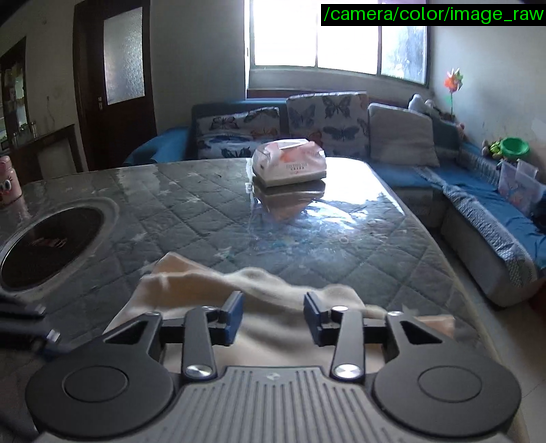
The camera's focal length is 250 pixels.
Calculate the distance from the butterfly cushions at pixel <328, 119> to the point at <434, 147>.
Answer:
93.9 centimeters.
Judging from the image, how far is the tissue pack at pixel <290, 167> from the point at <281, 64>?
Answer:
236.8 centimeters.
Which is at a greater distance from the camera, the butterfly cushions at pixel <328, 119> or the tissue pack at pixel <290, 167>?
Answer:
The butterfly cushions.
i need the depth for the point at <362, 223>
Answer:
32.5 centimeters.
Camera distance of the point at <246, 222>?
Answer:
33.1 centimeters.
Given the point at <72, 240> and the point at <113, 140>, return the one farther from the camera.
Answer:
The point at <113, 140>.
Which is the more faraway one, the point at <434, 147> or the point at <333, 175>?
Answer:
The point at <434, 147>.
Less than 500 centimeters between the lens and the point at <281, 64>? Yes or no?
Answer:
Yes.
